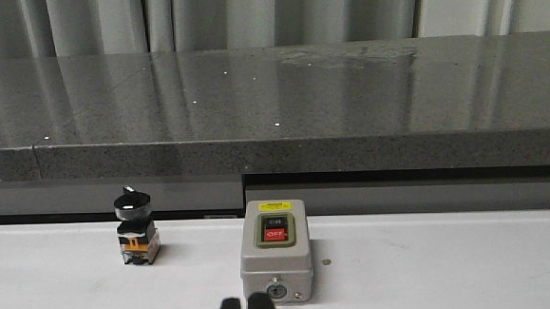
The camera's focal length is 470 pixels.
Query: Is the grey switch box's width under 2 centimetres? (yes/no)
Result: No.
